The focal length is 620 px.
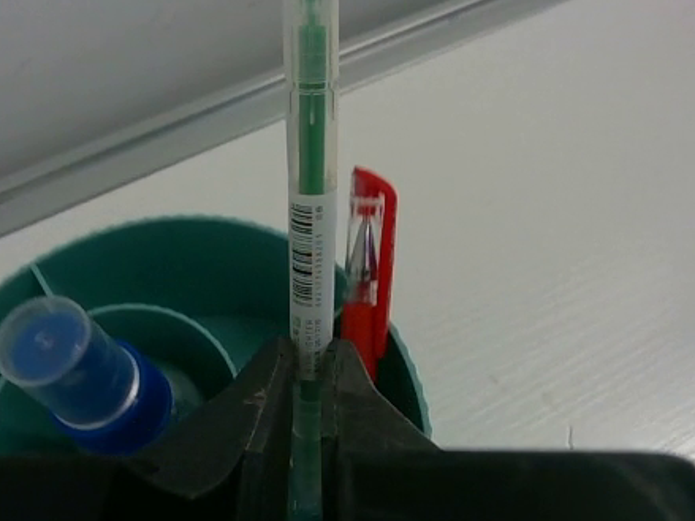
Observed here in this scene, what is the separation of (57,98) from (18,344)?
286mm

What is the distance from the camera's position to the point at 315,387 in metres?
0.139

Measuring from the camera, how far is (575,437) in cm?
24.5

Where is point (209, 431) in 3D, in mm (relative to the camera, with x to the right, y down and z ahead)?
(-20, 25, 89)

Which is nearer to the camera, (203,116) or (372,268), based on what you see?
(372,268)

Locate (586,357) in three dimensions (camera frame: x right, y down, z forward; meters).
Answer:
(0.101, 0.041, 0.262)

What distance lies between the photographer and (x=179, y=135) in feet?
1.198

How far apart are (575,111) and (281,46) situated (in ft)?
0.587

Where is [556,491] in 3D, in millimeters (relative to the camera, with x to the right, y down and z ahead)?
(11, 13, 33)

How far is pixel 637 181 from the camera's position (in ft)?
1.005

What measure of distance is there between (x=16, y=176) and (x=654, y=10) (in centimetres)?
38.6

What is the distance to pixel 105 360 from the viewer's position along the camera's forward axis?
108 millimetres

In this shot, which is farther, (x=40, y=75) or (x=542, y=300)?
(x=40, y=75)

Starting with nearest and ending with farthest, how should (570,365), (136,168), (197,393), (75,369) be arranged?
(75,369) < (197,393) < (570,365) < (136,168)

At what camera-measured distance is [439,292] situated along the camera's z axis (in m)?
0.281

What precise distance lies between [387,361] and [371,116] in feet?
0.654

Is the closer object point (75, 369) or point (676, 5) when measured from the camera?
point (75, 369)

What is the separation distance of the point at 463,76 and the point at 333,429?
0.296 m

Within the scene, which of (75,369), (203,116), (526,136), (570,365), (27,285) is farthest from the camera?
(203,116)

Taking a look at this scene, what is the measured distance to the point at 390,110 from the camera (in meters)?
0.340

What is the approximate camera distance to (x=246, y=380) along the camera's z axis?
0.374ft

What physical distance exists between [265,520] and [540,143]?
27.7cm

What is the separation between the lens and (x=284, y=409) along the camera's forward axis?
0.119 metres
